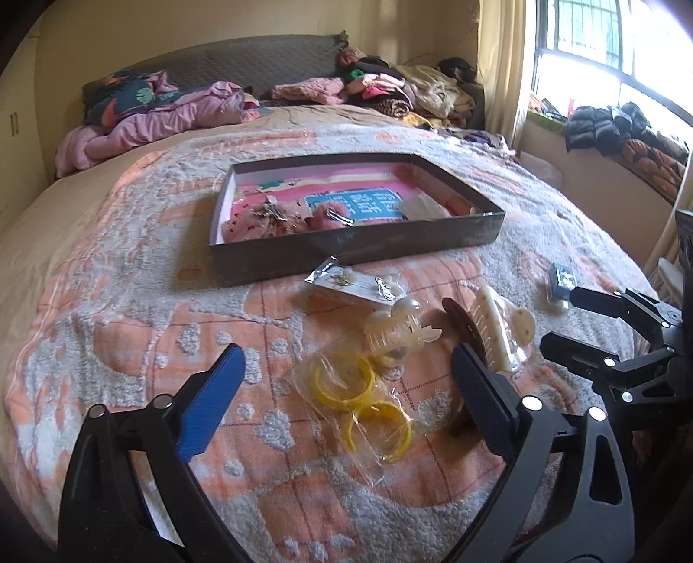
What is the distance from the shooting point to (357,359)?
15.4 cm

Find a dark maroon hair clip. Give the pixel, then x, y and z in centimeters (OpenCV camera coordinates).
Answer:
[466, 327], at (8.7, 3.8, 17.7)

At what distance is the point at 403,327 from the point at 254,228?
15.3 cm

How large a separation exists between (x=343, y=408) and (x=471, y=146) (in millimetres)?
837

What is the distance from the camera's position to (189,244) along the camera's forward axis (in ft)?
0.807

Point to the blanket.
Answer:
[107, 303]

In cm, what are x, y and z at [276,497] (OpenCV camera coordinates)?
(-3.5, 11.3, 9.8)

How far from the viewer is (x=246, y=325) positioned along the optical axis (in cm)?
17.3

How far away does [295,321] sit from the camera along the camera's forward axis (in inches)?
7.13

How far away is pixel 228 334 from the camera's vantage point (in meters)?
0.165

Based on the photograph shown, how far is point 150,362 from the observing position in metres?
0.136

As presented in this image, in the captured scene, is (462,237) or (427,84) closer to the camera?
(462,237)

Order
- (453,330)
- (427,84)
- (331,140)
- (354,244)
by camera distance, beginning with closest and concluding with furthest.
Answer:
(453,330) → (354,244) → (331,140) → (427,84)

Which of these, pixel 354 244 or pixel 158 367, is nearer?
pixel 158 367

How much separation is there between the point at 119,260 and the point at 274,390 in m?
0.248

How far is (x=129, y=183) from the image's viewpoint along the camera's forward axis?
0.423m

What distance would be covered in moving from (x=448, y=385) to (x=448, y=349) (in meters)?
0.028

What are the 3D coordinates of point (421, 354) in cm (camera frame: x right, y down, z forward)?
(5.1, 5.3, 16.9)

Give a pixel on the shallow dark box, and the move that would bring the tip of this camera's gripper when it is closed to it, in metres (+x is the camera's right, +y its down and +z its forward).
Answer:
[347,247], offset (0.002, -0.058, 0.087)

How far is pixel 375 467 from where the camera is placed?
0.375 feet
